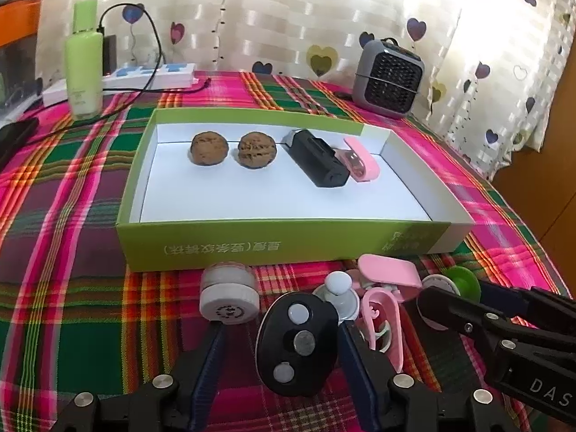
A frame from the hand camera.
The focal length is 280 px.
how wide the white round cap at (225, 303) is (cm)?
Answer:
About 2.6 centimeters, judging by the image.
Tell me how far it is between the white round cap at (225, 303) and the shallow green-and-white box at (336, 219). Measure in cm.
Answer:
My estimate is 6.9 centimeters.
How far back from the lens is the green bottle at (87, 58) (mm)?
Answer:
191 millimeters, roughly.
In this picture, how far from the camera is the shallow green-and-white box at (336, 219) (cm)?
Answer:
It's roughly 13.9 centimeters from the lens.
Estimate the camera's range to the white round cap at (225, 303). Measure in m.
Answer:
Estimated at 0.114 meters.
